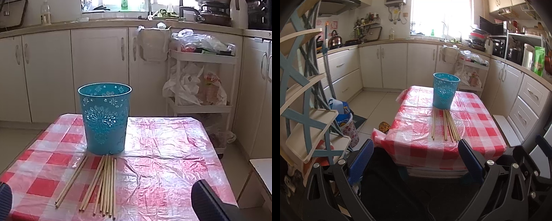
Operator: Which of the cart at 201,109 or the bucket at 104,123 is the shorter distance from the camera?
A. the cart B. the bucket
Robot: B
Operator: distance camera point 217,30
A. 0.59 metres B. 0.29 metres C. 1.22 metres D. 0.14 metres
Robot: C
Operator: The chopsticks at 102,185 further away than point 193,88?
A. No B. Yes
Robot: A
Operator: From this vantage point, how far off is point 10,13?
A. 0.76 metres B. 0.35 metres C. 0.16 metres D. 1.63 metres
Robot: D
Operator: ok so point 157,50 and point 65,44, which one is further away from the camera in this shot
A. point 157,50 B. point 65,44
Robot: B
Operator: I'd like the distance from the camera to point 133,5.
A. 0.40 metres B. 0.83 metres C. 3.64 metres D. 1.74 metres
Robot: D
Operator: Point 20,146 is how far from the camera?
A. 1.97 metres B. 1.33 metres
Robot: B
